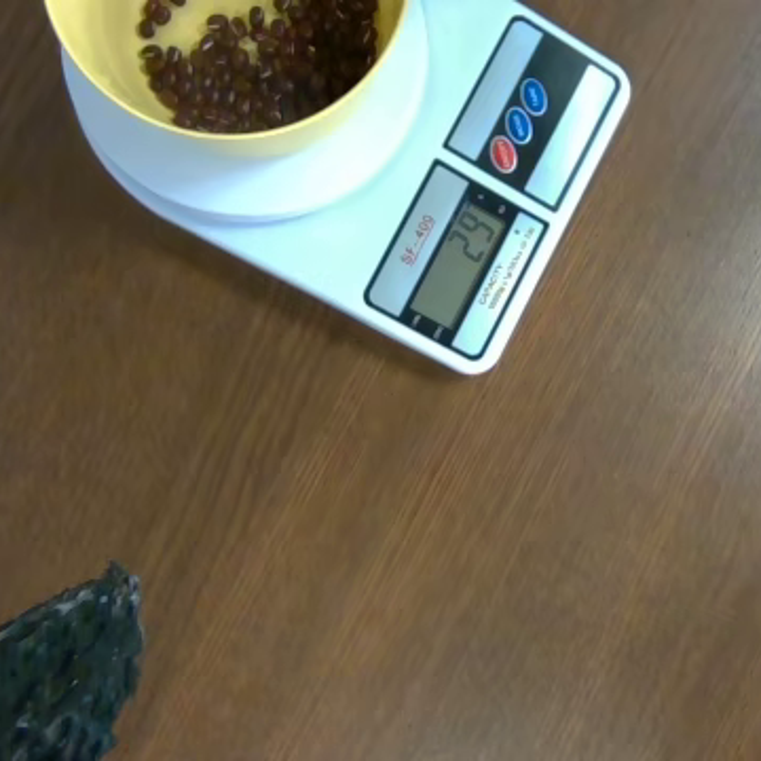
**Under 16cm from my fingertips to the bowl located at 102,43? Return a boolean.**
False

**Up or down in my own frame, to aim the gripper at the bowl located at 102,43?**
Up

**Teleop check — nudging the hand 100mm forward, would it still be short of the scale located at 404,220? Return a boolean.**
True

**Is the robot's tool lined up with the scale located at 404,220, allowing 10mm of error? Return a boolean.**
False

